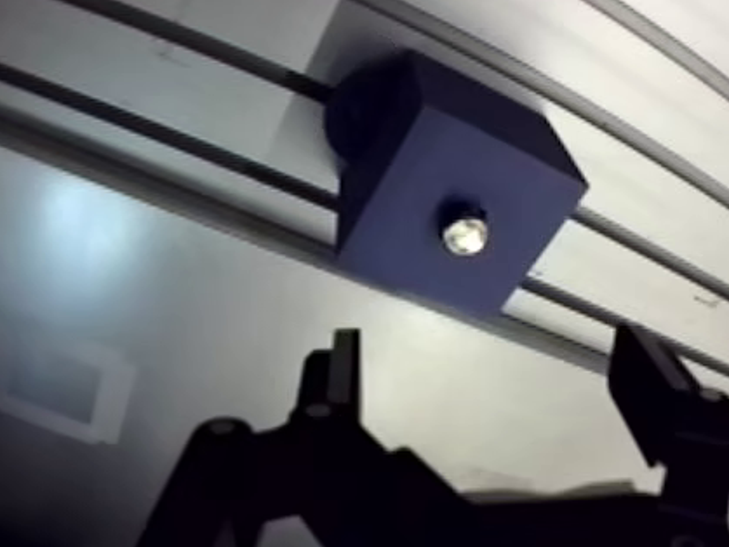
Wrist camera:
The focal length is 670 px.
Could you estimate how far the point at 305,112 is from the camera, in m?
0.303 m
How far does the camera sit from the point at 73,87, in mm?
291 mm
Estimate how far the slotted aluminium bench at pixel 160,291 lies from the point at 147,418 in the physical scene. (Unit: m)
0.105 m
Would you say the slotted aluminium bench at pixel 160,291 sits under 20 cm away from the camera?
no
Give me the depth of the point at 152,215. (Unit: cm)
31.9 cm
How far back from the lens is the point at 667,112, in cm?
30.2 cm
